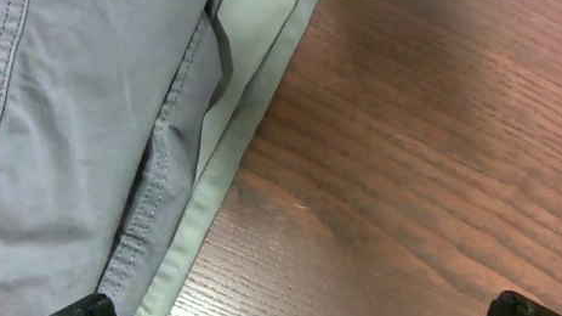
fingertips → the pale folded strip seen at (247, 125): 5.5 in
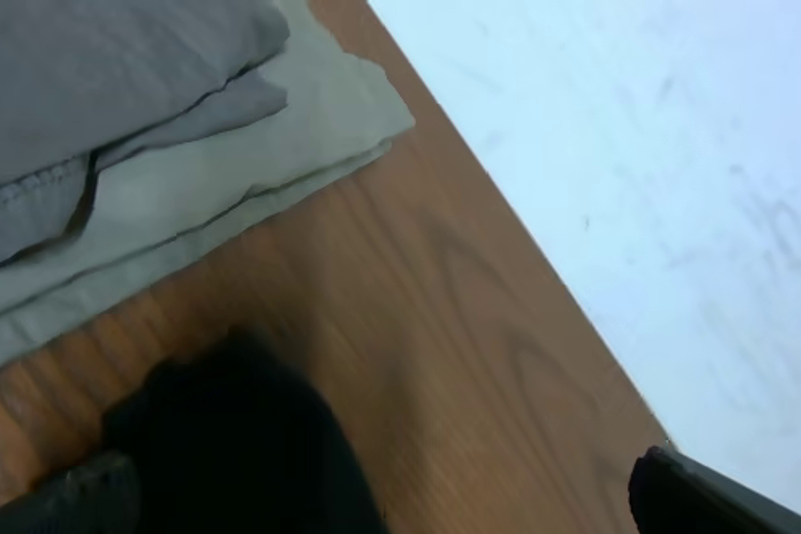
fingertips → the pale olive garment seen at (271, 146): 7.6 in
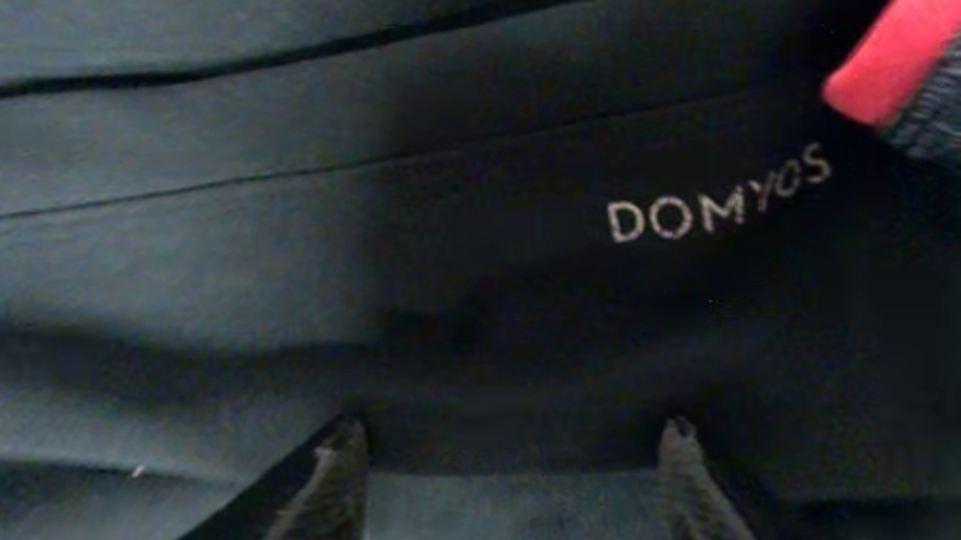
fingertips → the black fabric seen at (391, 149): 2.1 in
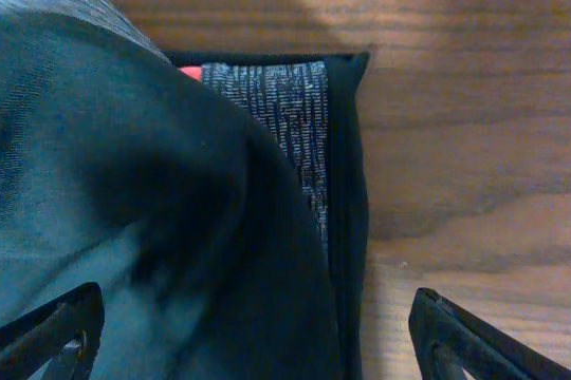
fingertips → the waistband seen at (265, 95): 2.5 in
